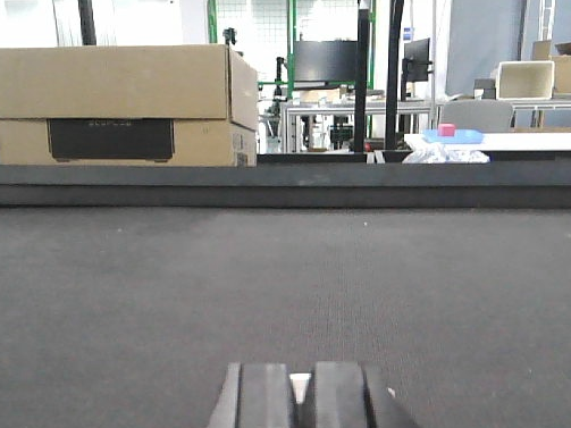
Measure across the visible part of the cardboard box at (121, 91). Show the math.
Actual size ≈ 20.6 cm
Edges: (121, 47), (121, 164)
Apparent size = 164 − 47 = 117 px
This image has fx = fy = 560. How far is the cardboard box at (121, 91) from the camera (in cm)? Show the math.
Depth = focal length × actual size / apparent size = 560 × 20.6 / 117 = 98.6 cm
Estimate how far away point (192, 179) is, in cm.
101.9
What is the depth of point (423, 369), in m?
0.468
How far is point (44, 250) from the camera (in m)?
0.811
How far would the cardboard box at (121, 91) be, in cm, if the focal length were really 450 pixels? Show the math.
Depth = focal length × actual size / apparent size = 450 × 20.6 / 117 = 79.2 cm
